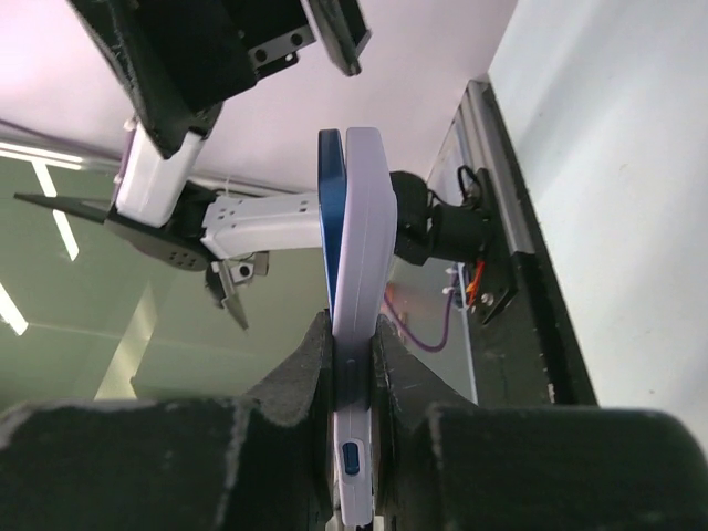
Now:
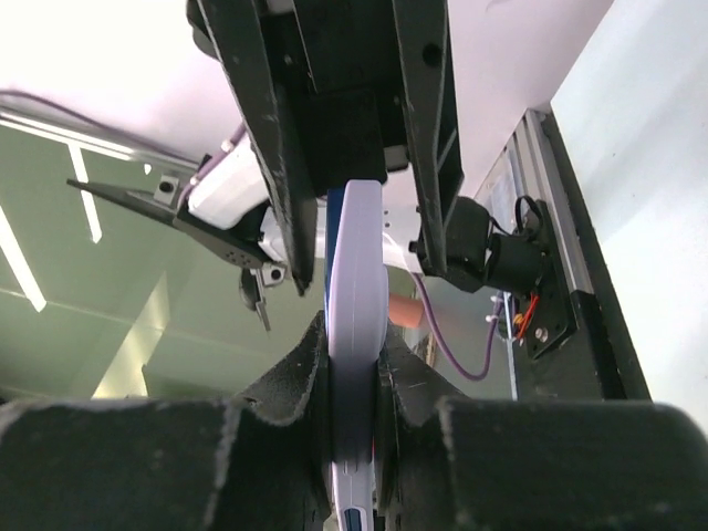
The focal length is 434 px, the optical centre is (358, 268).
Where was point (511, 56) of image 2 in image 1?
[446, 30]
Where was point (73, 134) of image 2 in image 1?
[23, 151]
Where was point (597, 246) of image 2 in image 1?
[531, 206]
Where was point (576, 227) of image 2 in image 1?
[517, 191]
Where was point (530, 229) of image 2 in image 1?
[473, 197]
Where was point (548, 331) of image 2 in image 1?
[493, 295]
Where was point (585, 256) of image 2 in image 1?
[524, 217]
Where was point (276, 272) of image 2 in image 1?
[244, 269]
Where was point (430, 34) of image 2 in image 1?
moved
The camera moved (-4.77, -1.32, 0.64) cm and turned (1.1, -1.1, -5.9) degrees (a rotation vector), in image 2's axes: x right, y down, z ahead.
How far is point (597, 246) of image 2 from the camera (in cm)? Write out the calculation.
Same point in image 1: (531, 206)
Lens distortion: small
Without the rotation = (531, 206) rotated by (-1.1, 1.1, 5.9) degrees = (545, 233)
Parallax in x = 545 − 597 = -52 px
Pixels from centre = 545 − 358 = 187 px
Depth = (focal length × move right − pixels from centre × move ahead) / parallax = (434 × (-4.77) − 187 × 0.64) / (-52) = (-2070.18 − 119.68) / (-52) = -2189.86 / (-52) = 42.1 cm
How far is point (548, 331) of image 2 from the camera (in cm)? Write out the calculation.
Same point in image 1: (493, 295)
Lens distortion: small
Without the rotation = (493, 295) rotated by (-1.1, 1.1, 5.9) degrees = (498, 318)
Parallax in x = 498 − 548 = -50 px
Pixels from centre = 498 − 358 = 140 px
Depth = (focal length × move right − pixels from centre × move ahead) / parallax = (434 × (-4.77) − 140 × 0.64) / (-50) = (-2070.18 − 89.6) / (-50) = -2159.78 / (-50) = 43.2 cm
